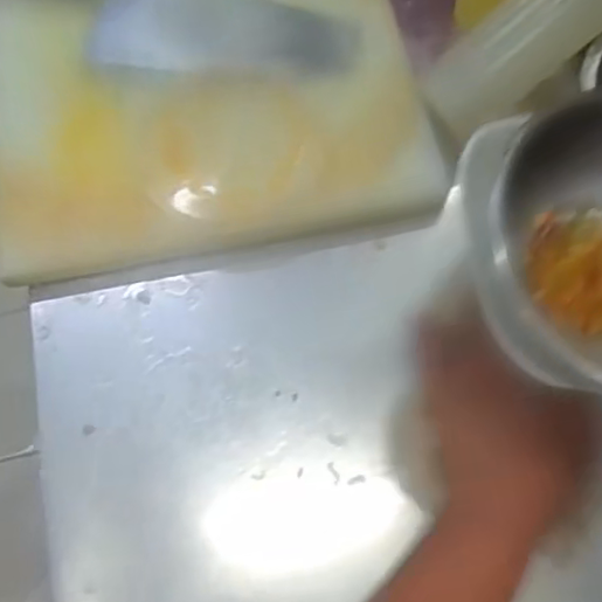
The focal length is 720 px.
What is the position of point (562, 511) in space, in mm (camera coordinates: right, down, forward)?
(162, 130, 447)

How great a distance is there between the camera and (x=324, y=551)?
0.457 meters

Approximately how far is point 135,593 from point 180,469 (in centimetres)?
8.1

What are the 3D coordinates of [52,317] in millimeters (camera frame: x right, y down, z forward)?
(-182, 12, 518)

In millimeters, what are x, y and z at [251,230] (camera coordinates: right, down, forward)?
(-37, -53, 542)

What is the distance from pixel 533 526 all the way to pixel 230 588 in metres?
0.189

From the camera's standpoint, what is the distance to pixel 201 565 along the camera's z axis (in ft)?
1.483

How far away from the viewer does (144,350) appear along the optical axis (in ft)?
1.673

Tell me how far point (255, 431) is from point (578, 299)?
0.224 m

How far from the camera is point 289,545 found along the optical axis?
45.6 cm

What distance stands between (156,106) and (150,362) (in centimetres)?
19.9

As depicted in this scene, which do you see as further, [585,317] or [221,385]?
[221,385]

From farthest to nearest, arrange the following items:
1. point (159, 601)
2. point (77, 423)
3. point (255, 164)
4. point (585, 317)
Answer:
point (255, 164) > point (77, 423) > point (159, 601) > point (585, 317)

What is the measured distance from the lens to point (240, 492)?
1.533 feet

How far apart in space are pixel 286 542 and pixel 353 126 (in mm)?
307

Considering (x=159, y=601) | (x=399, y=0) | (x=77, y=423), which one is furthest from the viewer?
(x=399, y=0)

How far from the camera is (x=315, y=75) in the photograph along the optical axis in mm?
561

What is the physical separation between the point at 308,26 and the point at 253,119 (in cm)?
9.1

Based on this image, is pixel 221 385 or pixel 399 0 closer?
pixel 221 385

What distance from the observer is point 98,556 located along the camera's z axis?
0.452 m

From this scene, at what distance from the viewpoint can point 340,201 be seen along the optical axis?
0.546 metres

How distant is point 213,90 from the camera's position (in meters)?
0.557

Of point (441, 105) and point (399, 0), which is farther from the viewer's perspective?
point (399, 0)
